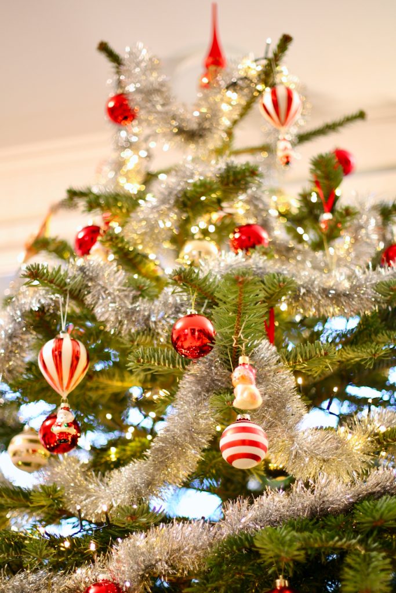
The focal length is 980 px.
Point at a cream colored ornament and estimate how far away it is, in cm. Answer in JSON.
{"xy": [28, 451], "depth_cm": 139.3}
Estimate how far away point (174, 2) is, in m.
2.01
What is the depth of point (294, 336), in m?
1.48
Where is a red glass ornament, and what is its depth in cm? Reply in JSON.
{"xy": [193, 336], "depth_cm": 116.2}
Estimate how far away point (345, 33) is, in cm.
208.1
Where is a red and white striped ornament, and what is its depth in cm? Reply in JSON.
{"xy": [64, 363], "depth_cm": 125.1}
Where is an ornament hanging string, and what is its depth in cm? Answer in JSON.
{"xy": [62, 313], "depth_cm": 131.3}
